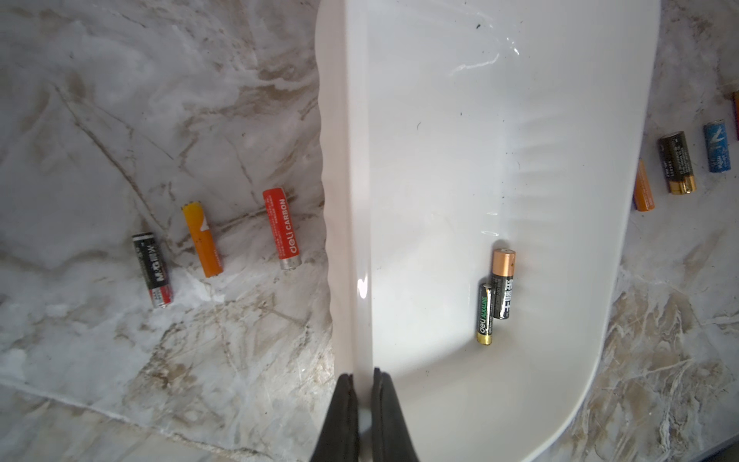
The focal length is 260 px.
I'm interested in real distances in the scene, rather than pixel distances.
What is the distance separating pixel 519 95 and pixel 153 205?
245 millimetres

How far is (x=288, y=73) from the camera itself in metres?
0.166

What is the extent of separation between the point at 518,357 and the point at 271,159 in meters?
0.217

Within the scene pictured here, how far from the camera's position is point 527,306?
7.61 inches

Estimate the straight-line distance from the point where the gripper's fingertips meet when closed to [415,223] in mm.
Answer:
105

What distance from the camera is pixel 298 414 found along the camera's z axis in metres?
0.186

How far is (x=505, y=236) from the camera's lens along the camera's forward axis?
19.5 centimetres

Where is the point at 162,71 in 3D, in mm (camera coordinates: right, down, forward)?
(-119, -93, 153)

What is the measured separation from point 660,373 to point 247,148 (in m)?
0.414

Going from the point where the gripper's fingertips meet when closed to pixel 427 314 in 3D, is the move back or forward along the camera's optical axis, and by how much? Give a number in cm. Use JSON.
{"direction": "forward", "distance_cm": 9.1}

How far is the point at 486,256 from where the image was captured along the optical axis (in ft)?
0.642

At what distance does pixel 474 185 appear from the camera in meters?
0.184

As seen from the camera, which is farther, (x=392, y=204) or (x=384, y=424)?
(x=392, y=204)

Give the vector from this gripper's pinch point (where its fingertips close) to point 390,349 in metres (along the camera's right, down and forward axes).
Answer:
(0.018, 0.022, 0.088)

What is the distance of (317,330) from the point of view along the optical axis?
184mm

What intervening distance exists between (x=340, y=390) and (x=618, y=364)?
298mm

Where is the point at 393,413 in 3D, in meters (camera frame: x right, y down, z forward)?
(0.008, 0.045, 0.072)

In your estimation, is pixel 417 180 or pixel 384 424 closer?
pixel 384 424

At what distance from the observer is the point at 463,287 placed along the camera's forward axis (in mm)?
193

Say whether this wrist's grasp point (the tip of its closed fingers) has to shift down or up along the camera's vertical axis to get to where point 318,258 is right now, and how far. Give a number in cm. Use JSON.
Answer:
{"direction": "up", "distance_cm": 3.8}

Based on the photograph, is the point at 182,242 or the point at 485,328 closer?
the point at 182,242

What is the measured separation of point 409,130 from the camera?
16.6cm

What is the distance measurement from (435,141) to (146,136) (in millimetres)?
177

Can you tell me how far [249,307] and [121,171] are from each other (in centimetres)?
10.6

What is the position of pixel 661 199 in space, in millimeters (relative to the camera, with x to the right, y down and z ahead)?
(267, -35, 234)
